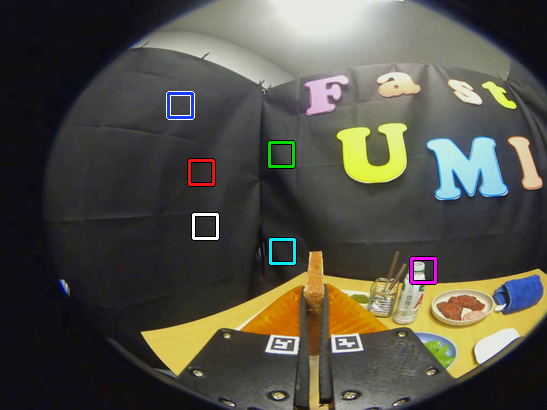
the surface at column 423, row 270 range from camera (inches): 11
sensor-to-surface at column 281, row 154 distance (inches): 36
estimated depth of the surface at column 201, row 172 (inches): 30
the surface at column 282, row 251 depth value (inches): 35
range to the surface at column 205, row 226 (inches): 30
